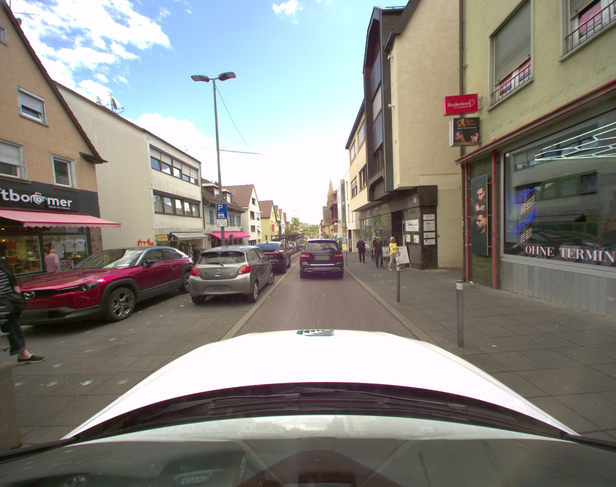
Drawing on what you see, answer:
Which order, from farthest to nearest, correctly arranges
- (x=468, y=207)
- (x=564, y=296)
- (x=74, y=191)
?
1. (x=74, y=191)
2. (x=468, y=207)
3. (x=564, y=296)

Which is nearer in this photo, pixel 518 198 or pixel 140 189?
pixel 518 198

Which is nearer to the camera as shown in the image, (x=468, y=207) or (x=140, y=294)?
(x=140, y=294)

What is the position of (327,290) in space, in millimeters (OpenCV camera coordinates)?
(491, 1512, 7341)

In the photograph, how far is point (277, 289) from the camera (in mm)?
7608

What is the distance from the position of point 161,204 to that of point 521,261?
2252cm

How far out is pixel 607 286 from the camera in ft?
12.2

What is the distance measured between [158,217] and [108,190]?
3871 mm

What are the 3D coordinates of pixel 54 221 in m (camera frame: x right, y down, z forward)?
(-10.42, -0.81, 9.30)

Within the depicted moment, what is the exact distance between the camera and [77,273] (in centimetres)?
456

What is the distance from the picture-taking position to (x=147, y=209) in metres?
17.6

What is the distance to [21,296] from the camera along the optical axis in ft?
9.47

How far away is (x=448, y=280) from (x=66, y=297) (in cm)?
947

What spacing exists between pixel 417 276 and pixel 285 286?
4940 mm

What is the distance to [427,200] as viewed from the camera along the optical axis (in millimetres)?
10014

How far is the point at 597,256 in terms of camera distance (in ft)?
12.5

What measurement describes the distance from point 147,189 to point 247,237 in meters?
24.2

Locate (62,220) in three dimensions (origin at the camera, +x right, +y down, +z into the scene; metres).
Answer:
(-10.91, -0.94, 10.06)

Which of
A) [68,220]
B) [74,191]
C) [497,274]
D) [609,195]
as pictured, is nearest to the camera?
[497,274]

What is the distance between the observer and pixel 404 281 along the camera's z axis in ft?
26.8

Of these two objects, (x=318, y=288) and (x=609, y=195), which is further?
(x=609, y=195)

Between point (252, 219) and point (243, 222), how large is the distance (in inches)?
120

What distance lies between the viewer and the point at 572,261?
421 centimetres
